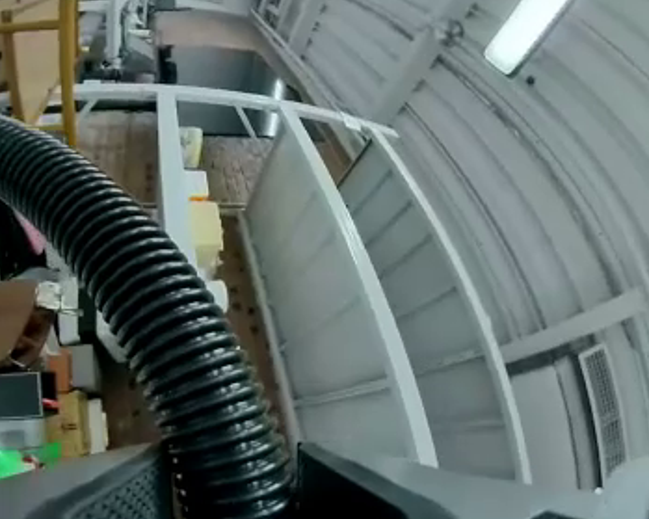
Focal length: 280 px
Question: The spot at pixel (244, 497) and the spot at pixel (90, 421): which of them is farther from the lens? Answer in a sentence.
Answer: In this photo, of the spot at pixel (244, 497) and the spot at pixel (90, 421), the more distant one is the spot at pixel (90, 421).

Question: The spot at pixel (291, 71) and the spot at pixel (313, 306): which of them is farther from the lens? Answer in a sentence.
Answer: In this photo, of the spot at pixel (291, 71) and the spot at pixel (313, 306), the more distant one is the spot at pixel (291, 71).

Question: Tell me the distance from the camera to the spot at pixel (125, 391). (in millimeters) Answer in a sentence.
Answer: By my estimate, the spot at pixel (125, 391) is 770 mm from the camera.

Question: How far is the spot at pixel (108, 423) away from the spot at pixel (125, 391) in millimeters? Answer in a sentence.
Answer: The segment joining the spot at pixel (108, 423) and the spot at pixel (125, 391) has a length of 135 mm.

